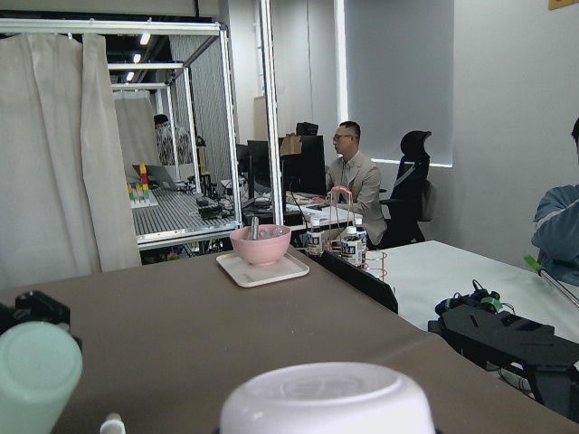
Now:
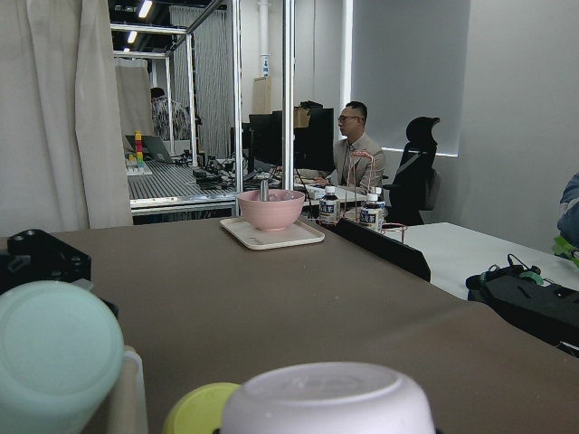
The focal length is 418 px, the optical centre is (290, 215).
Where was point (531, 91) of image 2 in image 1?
[517, 102]
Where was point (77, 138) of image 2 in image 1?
[85, 183]
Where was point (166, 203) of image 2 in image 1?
[171, 237]
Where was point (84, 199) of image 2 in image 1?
[94, 238]
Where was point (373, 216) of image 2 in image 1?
[353, 248]
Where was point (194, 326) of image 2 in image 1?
[186, 369]
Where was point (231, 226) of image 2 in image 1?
[225, 262]
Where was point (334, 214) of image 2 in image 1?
[319, 245]
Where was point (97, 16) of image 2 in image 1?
[97, 70]
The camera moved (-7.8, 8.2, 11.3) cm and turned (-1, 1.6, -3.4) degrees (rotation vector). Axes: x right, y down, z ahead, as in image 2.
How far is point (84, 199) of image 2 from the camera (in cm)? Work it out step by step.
Match in image 1: (94, 238)
Lens distortion: small
Without the rotation = (94, 238) rotated by (1, -1.6, 3.4) degrees = (79, 219)
Parallax in y = 219 - 199 = 20 px
Pixels from centre = 219 - 215 = 4 px
Depth = (focal length × move down - pixels from centre × move ahead) / parallax = (418 × 8.2 - 4 × 11.3) / 20 = (3427.6 - 45.2) / 20 = 3382.4 / 20 = 169.1 cm
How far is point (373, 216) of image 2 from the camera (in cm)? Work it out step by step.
Match in image 1: (353, 248)
Lens distortion: small
Without the rotation = (353, 248) rotated by (1, -1.6, 3.4) degrees = (339, 244)
Parallax in x = 339 - 373 = -34 px
Pixels from centre = 339 - 290 = 49 px
Depth = (focal length × move right - pixels from centre × move ahead) / parallax = (418 × (-7.8) - 49 × 11.3) / (-34) = (-3260.4 - 553.7) / (-34) = -3814.1 / (-34) = 112.2 cm
